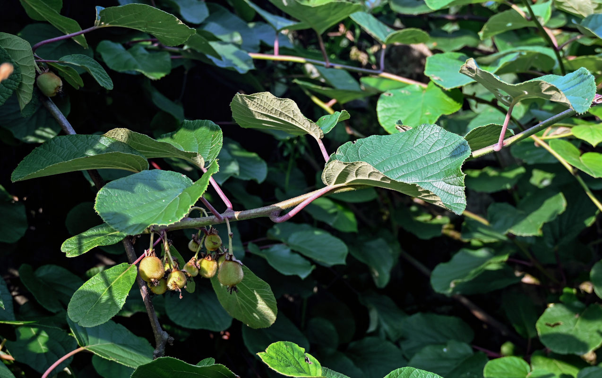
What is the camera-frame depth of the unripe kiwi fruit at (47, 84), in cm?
73.1
